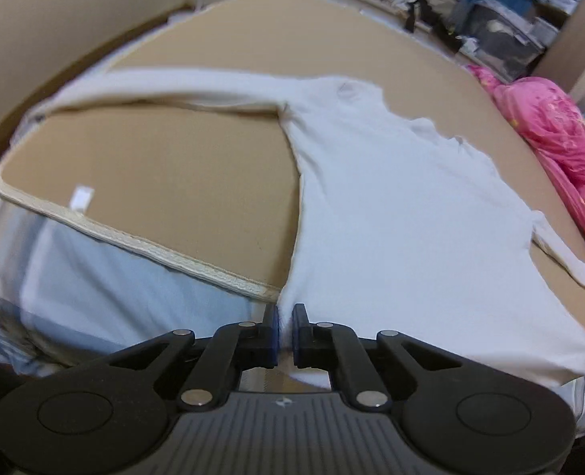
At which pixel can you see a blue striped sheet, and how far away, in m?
(106,287), 0.197 m

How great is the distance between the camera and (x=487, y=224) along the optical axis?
1.305 ft

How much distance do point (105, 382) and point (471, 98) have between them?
1266 mm

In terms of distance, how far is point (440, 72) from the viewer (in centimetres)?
93.7

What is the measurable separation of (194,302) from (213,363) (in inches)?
5.89

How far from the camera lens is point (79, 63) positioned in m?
1.10

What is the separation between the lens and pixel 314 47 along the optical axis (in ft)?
2.00

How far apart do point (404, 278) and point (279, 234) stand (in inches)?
5.20

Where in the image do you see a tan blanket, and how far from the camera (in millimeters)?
(166, 180), 276 millimeters

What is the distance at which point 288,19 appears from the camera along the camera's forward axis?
70.1 cm

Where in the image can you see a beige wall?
(54, 19)

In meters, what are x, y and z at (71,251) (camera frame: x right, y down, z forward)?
(-0.184, 0.012, 0.200)

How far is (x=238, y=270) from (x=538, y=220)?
64.7 centimetres

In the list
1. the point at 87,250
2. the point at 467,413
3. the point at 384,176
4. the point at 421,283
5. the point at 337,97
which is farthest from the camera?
the point at 337,97

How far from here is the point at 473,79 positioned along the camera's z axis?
119.7cm

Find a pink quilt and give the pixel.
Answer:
[555,131]

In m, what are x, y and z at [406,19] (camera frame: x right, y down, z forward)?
(0.795, -1.505, 1.543)

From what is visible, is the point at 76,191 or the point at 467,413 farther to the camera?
the point at 76,191

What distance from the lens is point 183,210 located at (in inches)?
10.35

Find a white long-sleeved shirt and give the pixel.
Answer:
[395, 220]

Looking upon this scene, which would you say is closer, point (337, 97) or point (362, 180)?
point (362, 180)

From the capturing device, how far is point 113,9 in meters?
1.09
